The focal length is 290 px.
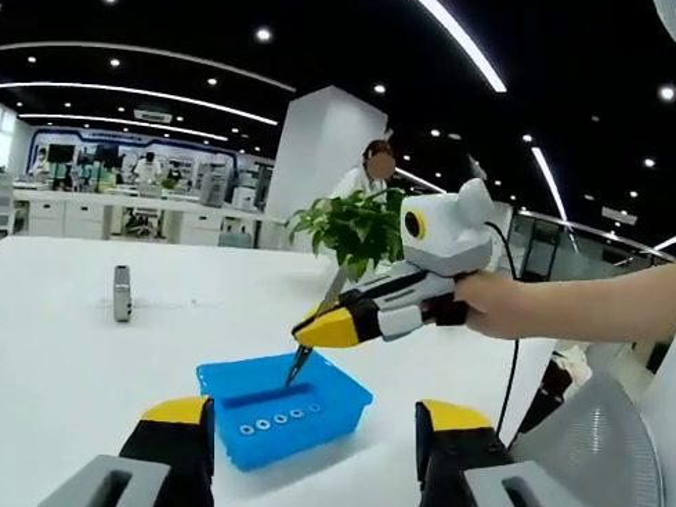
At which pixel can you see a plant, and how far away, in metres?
(358,230), 0.717 metres

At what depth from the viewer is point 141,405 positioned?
0.780 ft

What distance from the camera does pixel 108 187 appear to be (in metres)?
3.679

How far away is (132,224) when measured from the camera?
375.8cm

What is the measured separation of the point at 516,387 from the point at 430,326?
0.302 metres

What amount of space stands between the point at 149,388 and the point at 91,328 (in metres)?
0.183

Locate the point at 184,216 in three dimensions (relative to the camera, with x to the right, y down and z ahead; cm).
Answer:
(-138.1, -34.6, 236.9)

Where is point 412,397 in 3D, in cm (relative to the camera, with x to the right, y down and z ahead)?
(11.5, 21.6, 39.4)

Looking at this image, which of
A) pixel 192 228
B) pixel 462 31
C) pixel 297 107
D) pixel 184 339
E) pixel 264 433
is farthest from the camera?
pixel 297 107

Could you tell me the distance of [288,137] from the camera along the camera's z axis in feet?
11.373

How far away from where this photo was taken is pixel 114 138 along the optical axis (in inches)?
151.63

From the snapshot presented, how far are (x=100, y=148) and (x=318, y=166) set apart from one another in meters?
3.896

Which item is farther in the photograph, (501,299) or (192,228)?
(192,228)

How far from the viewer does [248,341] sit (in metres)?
0.459

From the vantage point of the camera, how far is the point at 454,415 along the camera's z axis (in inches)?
3.43

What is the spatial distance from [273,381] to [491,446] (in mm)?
319

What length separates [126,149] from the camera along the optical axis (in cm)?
398.9

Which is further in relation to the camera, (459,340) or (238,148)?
(238,148)

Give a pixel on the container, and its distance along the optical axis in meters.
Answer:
(274,388), 0.340 meters
